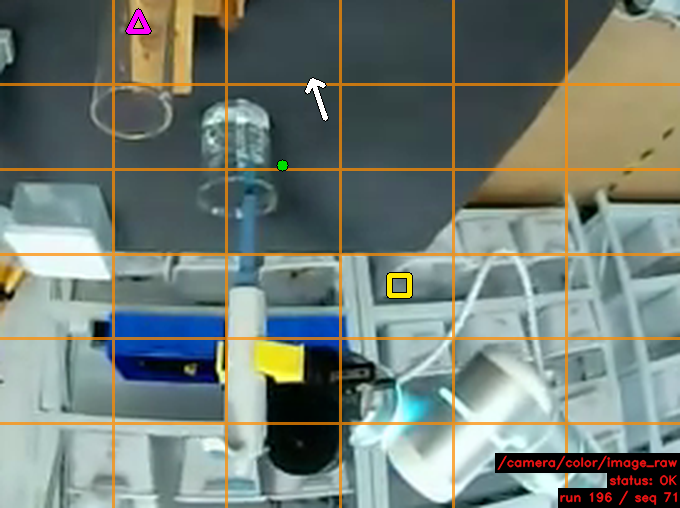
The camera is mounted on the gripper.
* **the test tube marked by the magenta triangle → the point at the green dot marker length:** 42 cm
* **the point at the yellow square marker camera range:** 224 cm
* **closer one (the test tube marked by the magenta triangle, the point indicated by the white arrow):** the test tube marked by the magenta triangle
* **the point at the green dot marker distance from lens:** 53 cm
